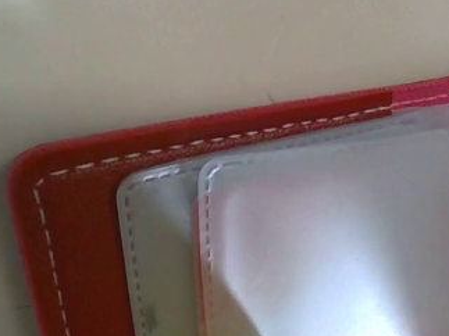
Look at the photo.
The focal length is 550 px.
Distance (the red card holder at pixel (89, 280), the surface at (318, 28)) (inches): 1.9
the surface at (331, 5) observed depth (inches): 3.2
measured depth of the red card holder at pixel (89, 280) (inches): 2.8
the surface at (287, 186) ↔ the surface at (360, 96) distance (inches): 0.8
